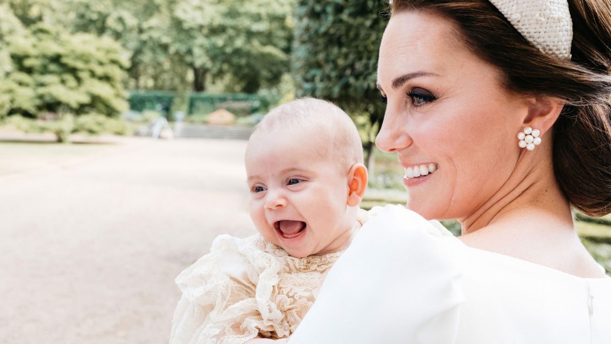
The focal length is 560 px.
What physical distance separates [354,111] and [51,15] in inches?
1304

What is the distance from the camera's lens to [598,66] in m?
1.46

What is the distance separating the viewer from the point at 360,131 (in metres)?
11.2

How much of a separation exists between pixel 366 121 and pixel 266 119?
8153mm

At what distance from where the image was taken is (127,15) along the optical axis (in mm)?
35000

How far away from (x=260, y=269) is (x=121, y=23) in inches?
1452

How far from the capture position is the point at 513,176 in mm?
1484

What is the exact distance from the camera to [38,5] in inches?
1256

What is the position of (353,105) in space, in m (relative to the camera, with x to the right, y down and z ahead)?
(0.67, -0.92, 7.83)

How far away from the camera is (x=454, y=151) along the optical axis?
143cm

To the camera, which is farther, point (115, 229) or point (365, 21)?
point (115, 229)

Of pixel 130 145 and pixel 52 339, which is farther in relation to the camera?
pixel 130 145

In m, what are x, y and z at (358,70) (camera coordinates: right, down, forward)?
(0.68, -1.29, 7.17)

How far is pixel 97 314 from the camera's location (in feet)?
17.0

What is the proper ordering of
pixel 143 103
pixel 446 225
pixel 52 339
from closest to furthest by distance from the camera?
1. pixel 52 339
2. pixel 446 225
3. pixel 143 103

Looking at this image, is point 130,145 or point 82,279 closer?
point 82,279

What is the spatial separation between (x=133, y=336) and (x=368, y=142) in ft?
18.9

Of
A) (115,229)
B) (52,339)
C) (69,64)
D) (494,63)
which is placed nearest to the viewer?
(494,63)

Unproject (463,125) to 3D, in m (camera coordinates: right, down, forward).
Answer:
(0.39, -0.11, 1.40)

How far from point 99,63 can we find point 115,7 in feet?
47.9

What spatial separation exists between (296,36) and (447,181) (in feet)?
22.0

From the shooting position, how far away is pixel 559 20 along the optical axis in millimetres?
1385

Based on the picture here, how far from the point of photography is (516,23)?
1.37 meters
